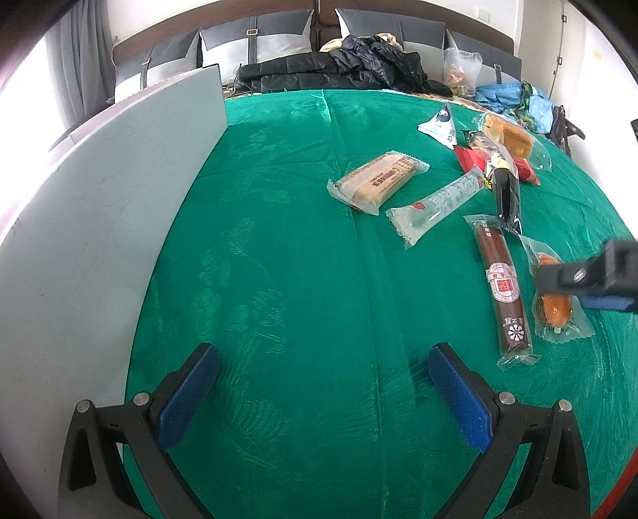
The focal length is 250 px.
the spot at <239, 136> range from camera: 0.265 m
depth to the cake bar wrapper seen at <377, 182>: 0.169 m
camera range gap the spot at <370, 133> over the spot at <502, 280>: 0.142 m
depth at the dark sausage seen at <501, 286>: 0.118 m
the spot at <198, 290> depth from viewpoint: 0.135 m
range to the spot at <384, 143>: 0.245 m
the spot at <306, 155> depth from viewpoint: 0.224 m
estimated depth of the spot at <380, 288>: 0.135 m
